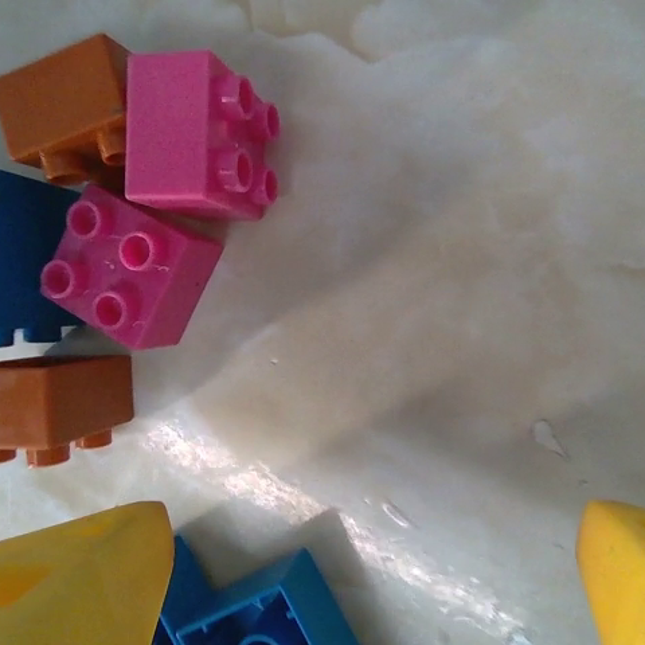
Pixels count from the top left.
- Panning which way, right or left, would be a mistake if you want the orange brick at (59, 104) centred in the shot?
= right
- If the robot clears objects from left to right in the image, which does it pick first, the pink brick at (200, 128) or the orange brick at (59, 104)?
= the orange brick
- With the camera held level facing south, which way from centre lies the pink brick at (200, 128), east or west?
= east
